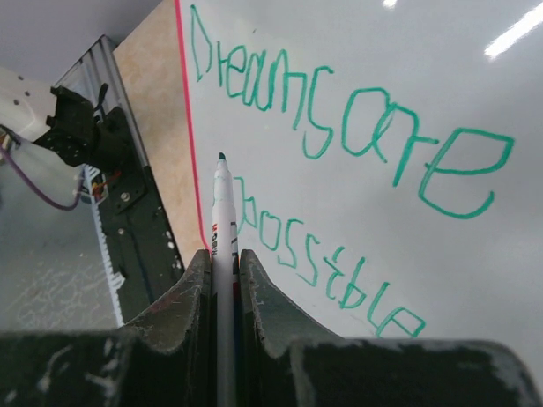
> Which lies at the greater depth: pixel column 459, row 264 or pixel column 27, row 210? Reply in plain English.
When pixel column 459, row 264 and pixel column 27, row 210 are compared by camera distance, the farther is pixel column 27, row 210.
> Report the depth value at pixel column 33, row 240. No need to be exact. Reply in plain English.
By my estimate, pixel column 33, row 240 is 663 millimetres from the camera.
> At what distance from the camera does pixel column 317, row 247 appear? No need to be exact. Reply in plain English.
The camera sees pixel column 317, row 247 at a depth of 312 millimetres.
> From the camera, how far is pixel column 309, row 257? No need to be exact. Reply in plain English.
Pixel column 309, row 257 lies at roughly 325 millimetres from the camera.
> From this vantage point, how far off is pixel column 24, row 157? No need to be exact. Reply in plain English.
Along the camera's viewing axis, pixel column 24, row 157 is 768 millimetres out.
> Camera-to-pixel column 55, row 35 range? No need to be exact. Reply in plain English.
The image puts pixel column 55, row 35 at a depth of 710 millimetres.
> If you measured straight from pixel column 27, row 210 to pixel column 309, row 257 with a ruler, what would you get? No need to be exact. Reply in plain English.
Measured point to point, pixel column 27, row 210 and pixel column 309, row 257 are 634 millimetres apart.
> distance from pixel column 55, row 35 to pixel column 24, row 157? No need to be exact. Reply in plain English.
The distance from pixel column 55, row 35 to pixel column 24, row 157 is 260 millimetres.
